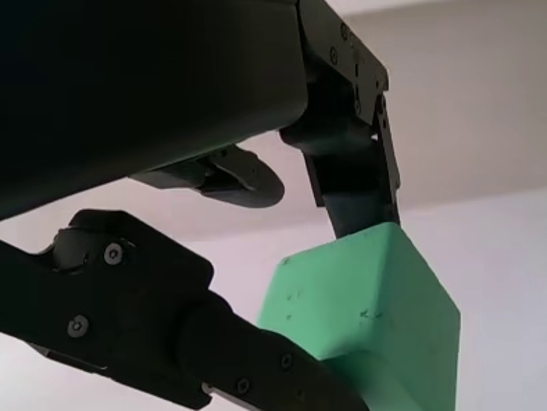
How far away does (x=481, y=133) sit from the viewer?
570 mm

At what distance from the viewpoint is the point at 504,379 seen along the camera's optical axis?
0.350m

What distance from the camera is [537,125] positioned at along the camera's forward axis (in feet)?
1.845

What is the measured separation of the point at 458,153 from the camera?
1.893ft

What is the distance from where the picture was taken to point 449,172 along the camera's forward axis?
1.921 feet

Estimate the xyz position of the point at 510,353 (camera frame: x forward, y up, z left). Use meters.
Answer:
(0.369, -0.101, -0.162)

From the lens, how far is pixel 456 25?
1.728 ft

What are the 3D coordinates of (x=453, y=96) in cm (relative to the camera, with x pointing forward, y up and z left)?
(55.7, 10.9, -18.0)

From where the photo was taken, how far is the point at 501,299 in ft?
1.367

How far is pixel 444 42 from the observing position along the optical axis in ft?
1.752

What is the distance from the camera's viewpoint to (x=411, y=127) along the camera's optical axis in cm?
57.3
